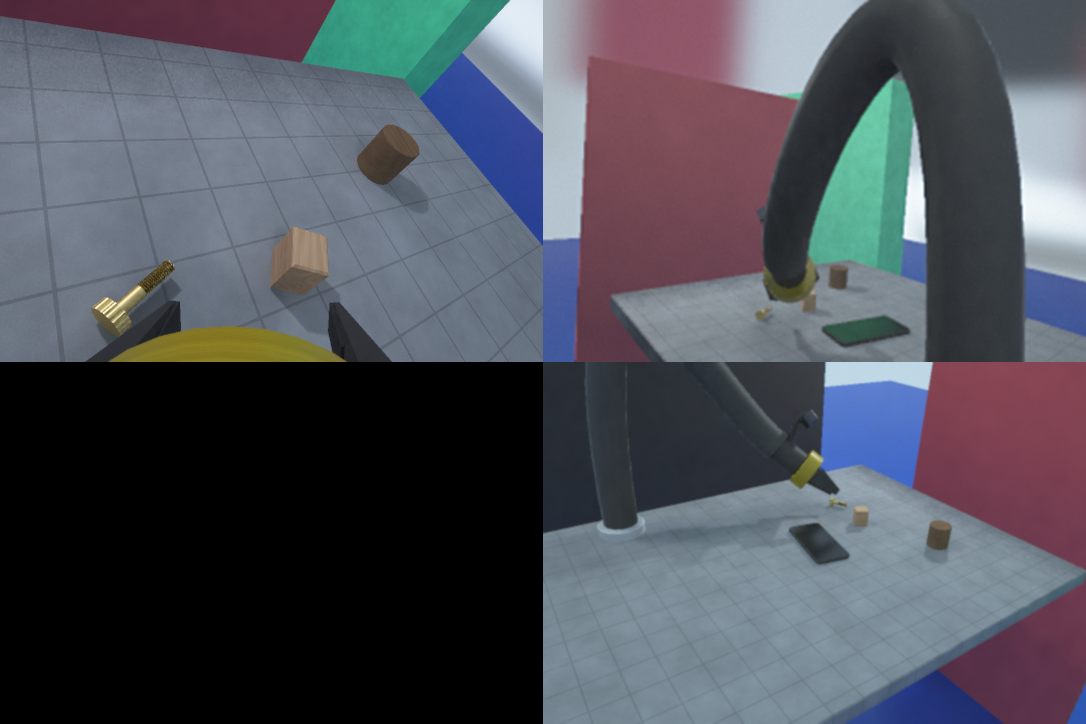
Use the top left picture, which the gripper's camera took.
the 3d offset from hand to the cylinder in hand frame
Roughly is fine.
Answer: Right: 0.11 metres; up: 0.05 metres; forward: 0.18 metres.
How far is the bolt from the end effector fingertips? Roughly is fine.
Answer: 0.07 metres.
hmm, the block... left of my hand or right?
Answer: Right.
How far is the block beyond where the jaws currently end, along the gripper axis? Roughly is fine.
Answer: 0.05 metres.
